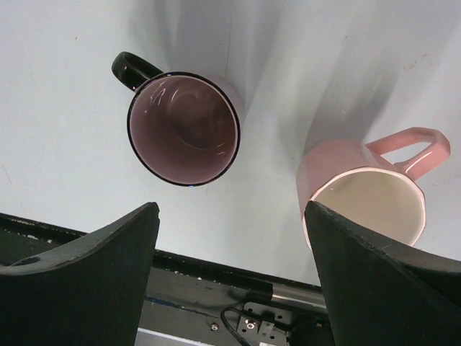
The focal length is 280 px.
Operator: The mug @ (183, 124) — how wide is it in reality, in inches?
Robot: About 3.4 inches.
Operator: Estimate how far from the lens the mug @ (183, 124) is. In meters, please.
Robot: I'd estimate 0.294 meters.
